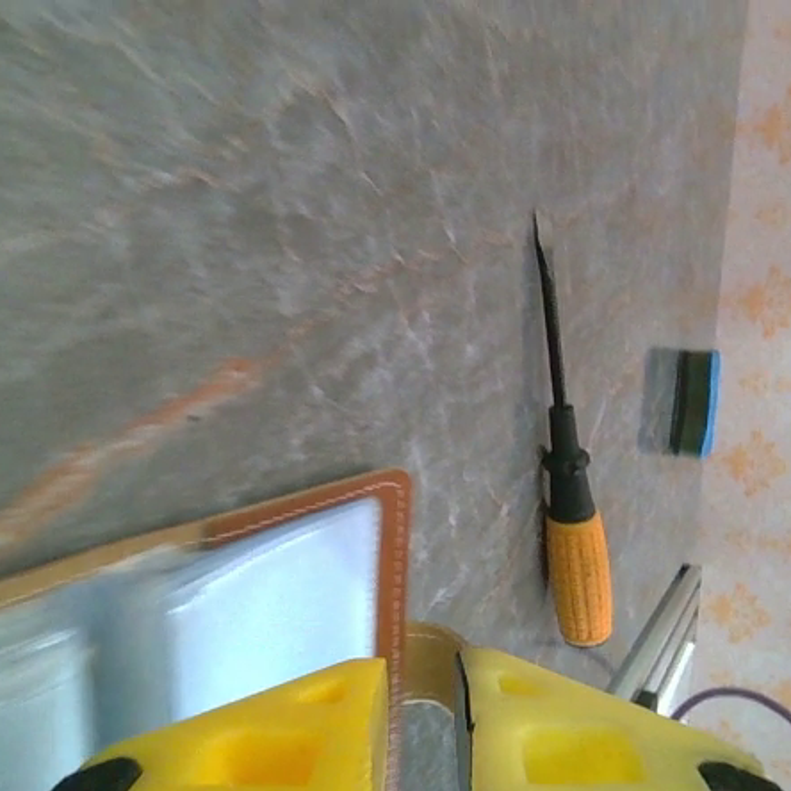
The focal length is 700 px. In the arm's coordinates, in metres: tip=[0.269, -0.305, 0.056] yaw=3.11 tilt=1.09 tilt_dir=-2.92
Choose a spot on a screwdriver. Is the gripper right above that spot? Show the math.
Screwdriver: at (574, 526)
Spot straight below the gripper: (202, 620)
Error right in the image ≈ 0.158 m
Error up in the image ≈ -0.036 m, ignoring height (the point only appears above the landing spot because of the viewpoint)
Image right, in the arm's axes = (cos(yaw), sin(yaw)) = (cos(3.11), sin(3.11)) = (-1.000, 0.032)
Image up, in the arm's axes = (-sin(yaw), cos(yaw)) = (-0.032, -1.000)
Move = error right * image right + error up * image up = 0.158 * (-1.000, 0.032) + (-0.036) * (-0.032, -1.000) = (-0.157, 0.041) m
Goal = tip + move = (0.269, -0.305) + (-0.157, 0.041) = (0.112, -0.264) m
Length of the move = sqrt((-0.157)^2 + 0.041^2) = 0.162 m
Lined up (within 0.02 m)? 0.162 >= 0.02, so no
